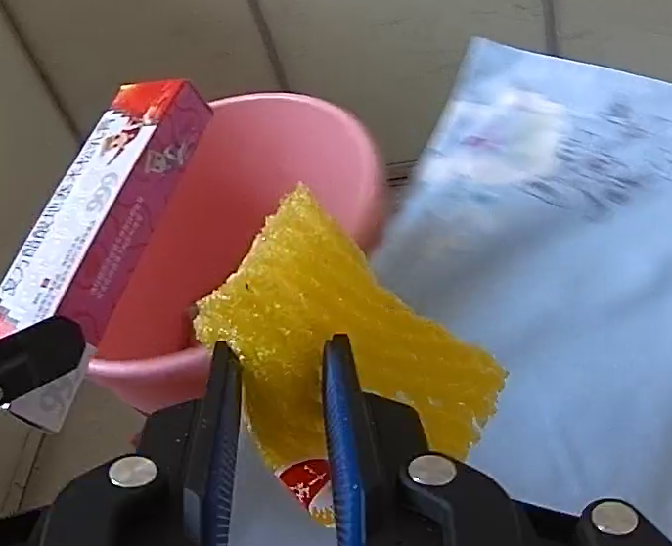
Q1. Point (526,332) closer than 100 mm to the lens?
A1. Nope.

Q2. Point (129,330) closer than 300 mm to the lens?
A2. Nope.

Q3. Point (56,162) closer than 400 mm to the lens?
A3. Nope.

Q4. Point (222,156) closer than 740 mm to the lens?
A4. Yep.

